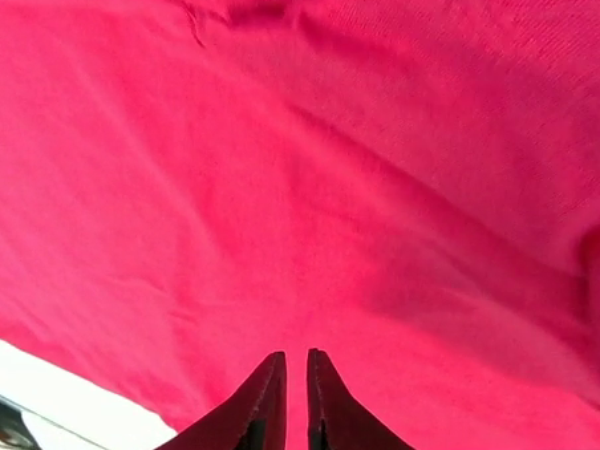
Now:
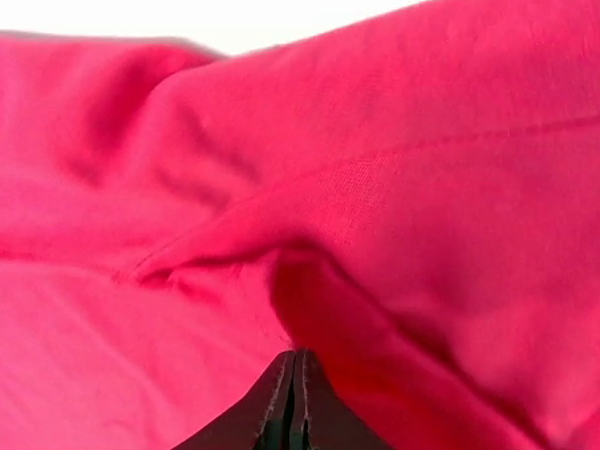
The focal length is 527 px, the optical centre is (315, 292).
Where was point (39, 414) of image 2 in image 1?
[36, 256]
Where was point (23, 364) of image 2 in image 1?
[20, 183]
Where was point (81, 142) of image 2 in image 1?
out of view
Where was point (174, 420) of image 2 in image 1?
[220, 274]
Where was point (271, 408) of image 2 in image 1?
on the gripper
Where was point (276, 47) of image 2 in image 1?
out of view
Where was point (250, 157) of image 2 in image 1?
out of view
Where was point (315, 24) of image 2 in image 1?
out of view
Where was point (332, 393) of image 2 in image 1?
on the gripper
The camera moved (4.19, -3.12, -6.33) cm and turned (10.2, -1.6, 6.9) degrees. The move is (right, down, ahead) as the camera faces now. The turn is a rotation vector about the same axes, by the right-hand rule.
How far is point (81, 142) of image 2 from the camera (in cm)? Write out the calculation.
In image 1: out of view, so can't triangulate
Depth by eye ≈ 14.8 cm
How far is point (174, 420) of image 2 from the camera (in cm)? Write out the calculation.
In image 1: (220, 274)
Lens distortion: small
Corrected for the turn = (220, 274) rotated by (-10.2, 1.6, -6.9) degrees = (238, 379)
Shift in x = 238 − 174 = 64 px
Pixels from centre = 238 − 315 = -77 px
Depth = (focal length × move right − pixels from centre × move ahead) ÷ shift = (527 × 4.19 − (-77) × (-6.33)) ÷ 64 = (2208.13 − 487.41) ÷ 64 = 1720.72 ÷ 64 = 26.9 cm
